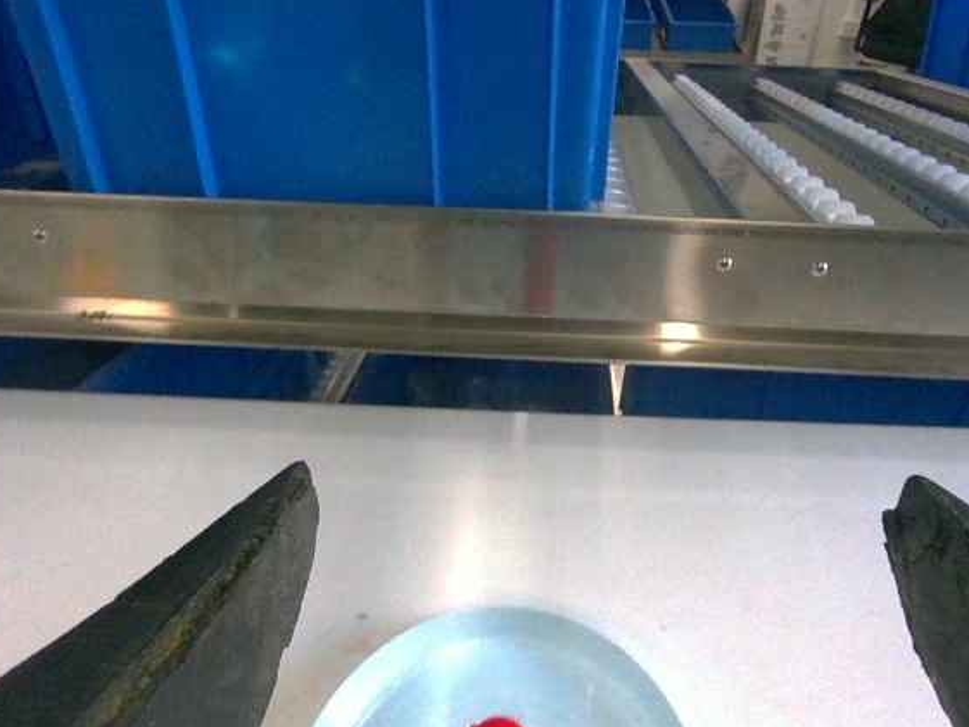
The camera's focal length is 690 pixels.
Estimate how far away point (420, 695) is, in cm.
33.9
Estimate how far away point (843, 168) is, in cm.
82.2
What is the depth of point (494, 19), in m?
0.35
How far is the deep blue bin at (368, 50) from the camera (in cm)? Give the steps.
Actual span: about 31.8 cm
Edge pixels: (23, 38), (615, 59)
Apparent span = sqrt((615 - 23)^2 + (59 - 38)^2) = 592 px
Distance = focal length * actual span / apparent span = 690 * 31.8 / 592 = 37.1 cm
